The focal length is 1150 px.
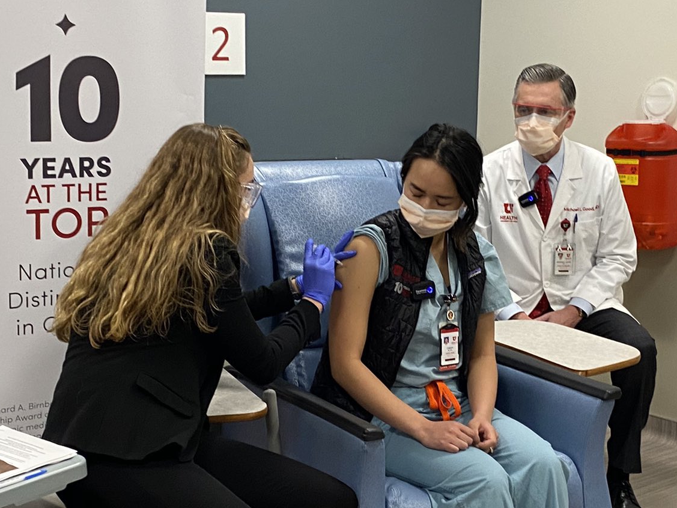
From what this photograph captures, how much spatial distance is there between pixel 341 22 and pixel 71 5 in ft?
4.58

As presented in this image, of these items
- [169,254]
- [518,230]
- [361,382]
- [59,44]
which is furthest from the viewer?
[518,230]

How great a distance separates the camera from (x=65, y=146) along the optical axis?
2.95 metres

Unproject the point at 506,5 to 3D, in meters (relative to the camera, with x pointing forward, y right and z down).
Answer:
(4.47, 0.65, -0.96)

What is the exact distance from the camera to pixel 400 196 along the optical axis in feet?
8.97

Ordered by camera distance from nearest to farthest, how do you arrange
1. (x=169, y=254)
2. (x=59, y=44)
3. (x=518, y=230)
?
(x=169, y=254)
(x=59, y=44)
(x=518, y=230)

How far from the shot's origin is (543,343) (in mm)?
2752

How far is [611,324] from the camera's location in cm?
342

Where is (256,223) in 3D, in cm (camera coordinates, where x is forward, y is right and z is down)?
(271, -19, -7)

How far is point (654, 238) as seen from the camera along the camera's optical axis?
3857mm

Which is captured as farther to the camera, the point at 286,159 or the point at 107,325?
the point at 286,159

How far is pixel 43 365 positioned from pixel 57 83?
2.39ft

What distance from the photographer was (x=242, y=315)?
213 cm

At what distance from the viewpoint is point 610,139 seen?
12.7 ft

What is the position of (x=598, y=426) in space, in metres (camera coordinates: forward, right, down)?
(2.52, 0.57, 0.38)

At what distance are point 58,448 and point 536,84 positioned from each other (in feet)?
6.45

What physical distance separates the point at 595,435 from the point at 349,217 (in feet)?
2.55

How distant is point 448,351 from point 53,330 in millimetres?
865

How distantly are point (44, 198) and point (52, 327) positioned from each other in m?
0.71

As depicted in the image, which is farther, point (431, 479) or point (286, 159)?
point (286, 159)

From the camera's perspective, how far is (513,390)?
2722 millimetres

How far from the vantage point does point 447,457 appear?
2385mm

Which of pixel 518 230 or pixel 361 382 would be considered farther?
pixel 518 230
